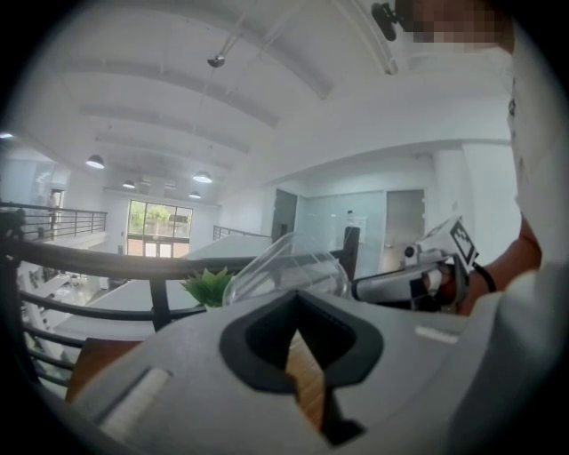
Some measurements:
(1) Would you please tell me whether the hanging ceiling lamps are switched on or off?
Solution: At least one of the hanging lamps appears to be switched on.
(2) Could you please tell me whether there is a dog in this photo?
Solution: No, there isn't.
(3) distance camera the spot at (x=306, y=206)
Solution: roughly 15.5 ft
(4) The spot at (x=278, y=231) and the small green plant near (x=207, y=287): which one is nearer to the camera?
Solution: the small green plant near (x=207, y=287)
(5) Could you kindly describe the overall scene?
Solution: This is a wide, fisheye view of a bright indoor space with white walls and a high, sloping white ceiling, seen from beside a dark railing. A grey gripper with a dark opening fills the foreground, with a clear plastic object and a green plant just beyond it. A person's arm is visible at the right, and there is a large window in the background.
